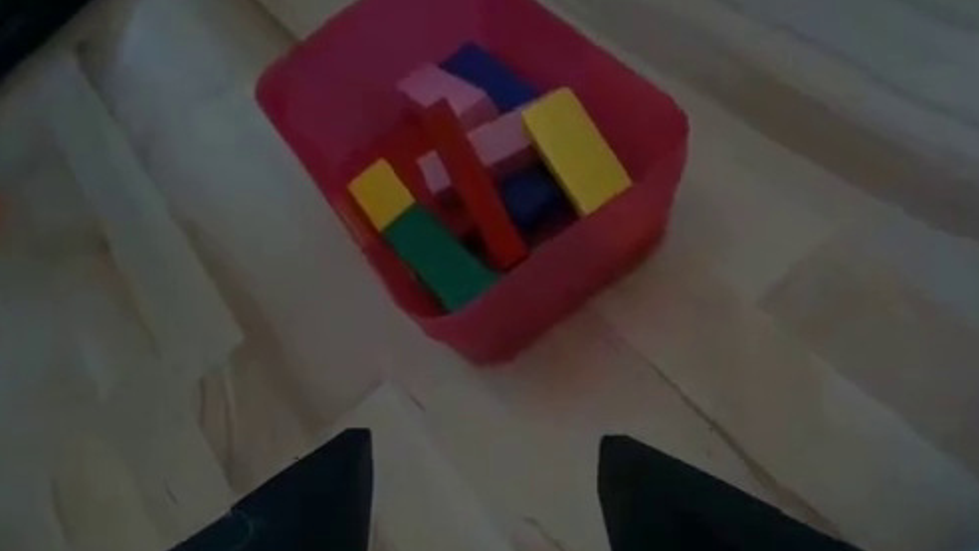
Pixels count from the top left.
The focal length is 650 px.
- Is the arm lined up on the red tub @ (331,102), give or take 0.04 m?
- No.
- How far off is the red block @ (468,172) from the hand's fingertips in m? No need to be exact.
- 0.19 m.
- Along the approach vector, what's the offset from the TCP to the red tub in m? No need to be exact.
- 0.27 m.
